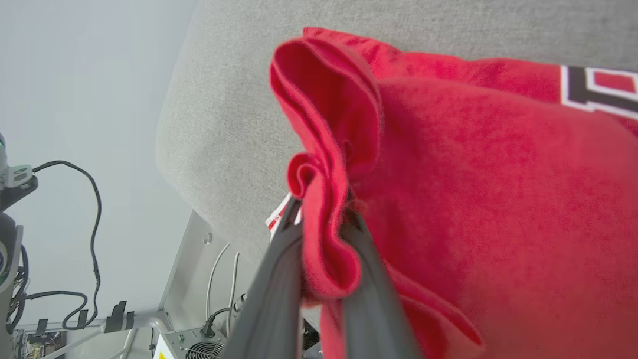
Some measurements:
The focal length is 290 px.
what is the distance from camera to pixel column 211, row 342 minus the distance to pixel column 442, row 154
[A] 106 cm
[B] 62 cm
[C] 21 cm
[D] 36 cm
[B] 62 cm
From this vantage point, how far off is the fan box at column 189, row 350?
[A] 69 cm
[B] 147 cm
[A] 69 cm
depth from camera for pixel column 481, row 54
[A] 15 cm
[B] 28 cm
[A] 15 cm
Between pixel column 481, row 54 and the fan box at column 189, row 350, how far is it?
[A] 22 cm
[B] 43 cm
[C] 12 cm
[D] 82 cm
[D] 82 cm
